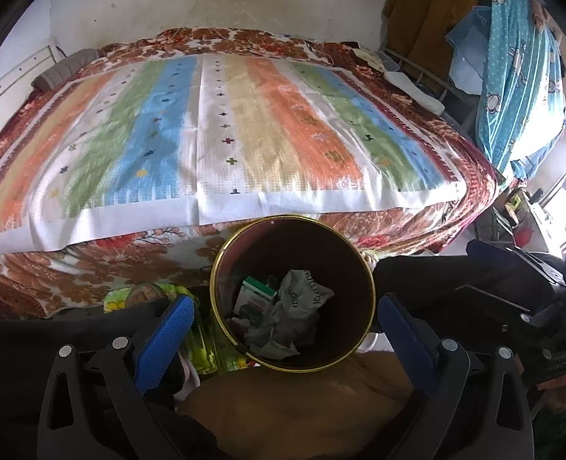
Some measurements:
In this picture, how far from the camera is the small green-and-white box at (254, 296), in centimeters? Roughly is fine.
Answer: The z-distance from the camera to the small green-and-white box at (254, 296) is 46 centimeters.
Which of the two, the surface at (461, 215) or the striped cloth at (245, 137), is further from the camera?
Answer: As for the surface at (461, 215) and the striped cloth at (245, 137), the farther away is the surface at (461, 215).
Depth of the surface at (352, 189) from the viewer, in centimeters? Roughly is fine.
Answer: Seen from the camera, the surface at (352, 189) lies at a depth of 39 centimeters.
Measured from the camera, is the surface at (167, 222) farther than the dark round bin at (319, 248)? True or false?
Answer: False
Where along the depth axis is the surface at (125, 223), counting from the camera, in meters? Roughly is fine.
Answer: From the lens, the surface at (125, 223) is about 0.27 meters away.
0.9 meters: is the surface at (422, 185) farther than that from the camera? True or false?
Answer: False
